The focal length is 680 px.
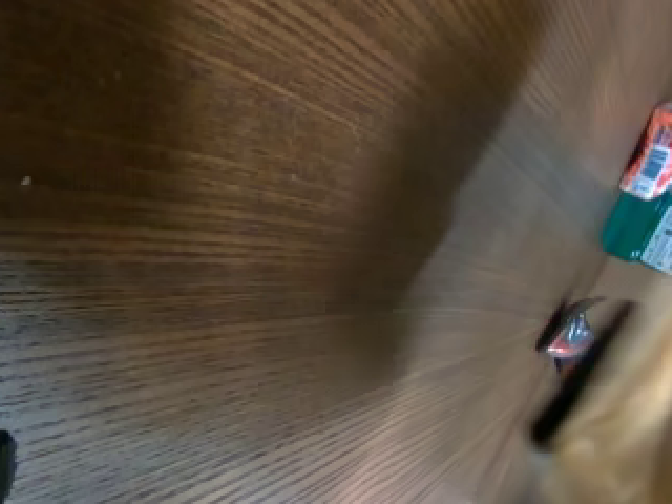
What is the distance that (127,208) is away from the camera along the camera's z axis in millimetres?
100

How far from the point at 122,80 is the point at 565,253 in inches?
17.28

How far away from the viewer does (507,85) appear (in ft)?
0.695

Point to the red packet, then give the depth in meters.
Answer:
(666, 148), 0.501 meters

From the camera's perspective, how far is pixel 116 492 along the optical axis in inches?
5.42

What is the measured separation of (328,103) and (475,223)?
139 millimetres

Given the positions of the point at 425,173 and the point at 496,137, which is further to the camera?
the point at 496,137

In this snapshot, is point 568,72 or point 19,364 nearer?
point 19,364

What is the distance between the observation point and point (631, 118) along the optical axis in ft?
1.426

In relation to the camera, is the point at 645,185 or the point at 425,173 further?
the point at 645,185

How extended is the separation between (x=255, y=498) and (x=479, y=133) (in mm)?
130

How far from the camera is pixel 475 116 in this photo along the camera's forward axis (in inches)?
7.96

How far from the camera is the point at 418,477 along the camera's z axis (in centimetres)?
43.6

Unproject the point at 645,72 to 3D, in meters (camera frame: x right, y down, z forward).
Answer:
(0.183, -0.106, 0.399)

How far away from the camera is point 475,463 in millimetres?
654

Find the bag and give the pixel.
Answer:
(662, 416)

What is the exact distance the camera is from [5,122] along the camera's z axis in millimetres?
76

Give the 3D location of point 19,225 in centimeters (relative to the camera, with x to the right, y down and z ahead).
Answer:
(-4.0, -0.3, 8.5)

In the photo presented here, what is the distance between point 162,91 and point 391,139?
0.254 feet
